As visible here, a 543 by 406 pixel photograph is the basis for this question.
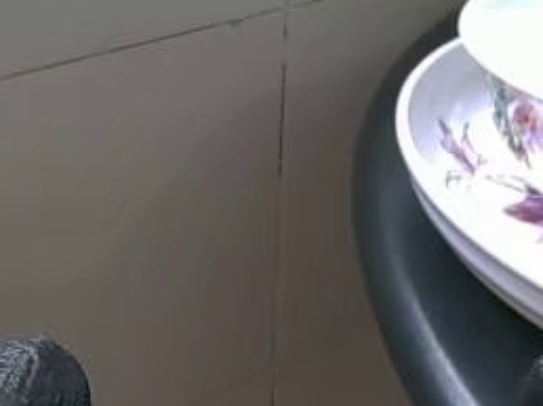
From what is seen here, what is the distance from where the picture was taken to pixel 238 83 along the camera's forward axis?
0.408 metres

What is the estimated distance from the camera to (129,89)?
37.2cm

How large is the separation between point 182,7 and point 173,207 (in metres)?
0.100

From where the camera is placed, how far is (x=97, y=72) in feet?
1.177

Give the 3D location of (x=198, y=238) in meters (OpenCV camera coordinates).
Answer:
(-0.037, 0.019, 0.442)

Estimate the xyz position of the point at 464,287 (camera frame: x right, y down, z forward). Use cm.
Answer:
(5.6, 2.5, 24.8)

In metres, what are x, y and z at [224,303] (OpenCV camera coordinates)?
(-0.027, 0.057, 0.479)

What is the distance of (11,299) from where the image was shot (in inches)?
15.22

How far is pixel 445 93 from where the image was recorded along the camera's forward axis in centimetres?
28.8

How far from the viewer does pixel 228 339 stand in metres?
0.497

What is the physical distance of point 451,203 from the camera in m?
0.226

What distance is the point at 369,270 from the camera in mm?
273

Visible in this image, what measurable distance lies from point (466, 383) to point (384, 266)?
5.6 centimetres

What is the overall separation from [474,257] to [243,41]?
20.8cm

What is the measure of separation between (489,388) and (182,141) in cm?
22.6

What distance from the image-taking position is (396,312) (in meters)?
0.249

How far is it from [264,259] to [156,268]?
7.1 cm

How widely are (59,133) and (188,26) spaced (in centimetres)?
7.2
